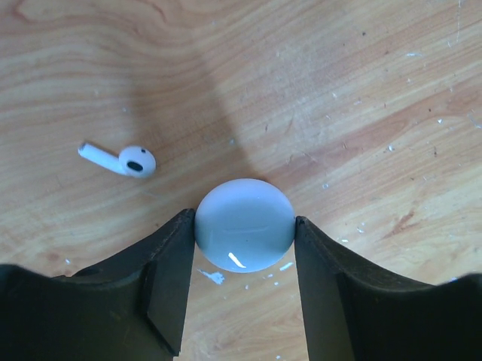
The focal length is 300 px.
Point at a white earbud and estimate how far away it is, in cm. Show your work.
Pixel: (134, 162)
Opposite edges: (84, 158), (155, 162)
Size in the image = √((155 - 84)² + (162 - 158)²) = 71 px
True size ≈ 3.1 cm
Depth = focal length × true size / size in the image = 300 × 3.1 / 71 = 13.1 cm
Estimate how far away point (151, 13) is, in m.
0.115
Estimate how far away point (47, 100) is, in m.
0.120
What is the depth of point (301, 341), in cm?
20.3
